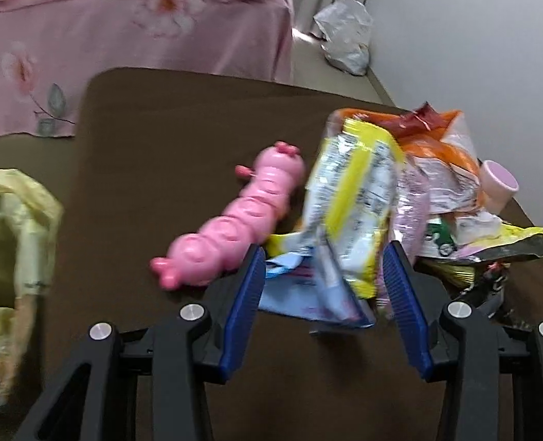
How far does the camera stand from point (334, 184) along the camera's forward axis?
8.20 inches

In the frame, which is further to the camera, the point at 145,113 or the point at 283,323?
the point at 145,113

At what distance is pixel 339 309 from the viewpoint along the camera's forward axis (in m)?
0.14

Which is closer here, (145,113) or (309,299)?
(309,299)

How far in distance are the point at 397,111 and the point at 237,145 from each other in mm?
303

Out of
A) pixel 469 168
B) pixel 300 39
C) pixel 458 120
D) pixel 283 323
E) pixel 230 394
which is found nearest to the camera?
pixel 230 394

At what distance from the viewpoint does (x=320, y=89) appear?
4.770ft

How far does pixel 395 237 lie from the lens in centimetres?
19.8

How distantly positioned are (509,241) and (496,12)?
3.370 feet

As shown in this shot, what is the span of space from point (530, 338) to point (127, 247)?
0.669 feet

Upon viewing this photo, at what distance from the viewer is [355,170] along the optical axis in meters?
0.21

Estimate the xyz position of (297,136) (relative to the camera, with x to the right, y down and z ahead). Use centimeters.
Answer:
(2.6, -8.6, 31.7)

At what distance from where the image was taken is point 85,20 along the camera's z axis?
13.85 inches

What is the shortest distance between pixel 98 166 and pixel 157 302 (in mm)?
124

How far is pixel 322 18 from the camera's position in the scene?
1.53 m

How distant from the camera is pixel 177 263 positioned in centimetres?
17.2

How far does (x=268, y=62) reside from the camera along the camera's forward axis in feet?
1.51

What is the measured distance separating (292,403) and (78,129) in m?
0.28

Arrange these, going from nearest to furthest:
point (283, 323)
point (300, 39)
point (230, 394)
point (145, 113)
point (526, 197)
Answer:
point (230, 394)
point (283, 323)
point (145, 113)
point (526, 197)
point (300, 39)

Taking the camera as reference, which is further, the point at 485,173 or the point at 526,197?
the point at 526,197

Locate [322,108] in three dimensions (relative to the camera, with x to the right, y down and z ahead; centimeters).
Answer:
(6.2, -14.1, 37.6)

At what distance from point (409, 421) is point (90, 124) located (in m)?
0.34

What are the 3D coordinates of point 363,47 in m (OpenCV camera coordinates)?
(0.515, -1.001, 1.574)
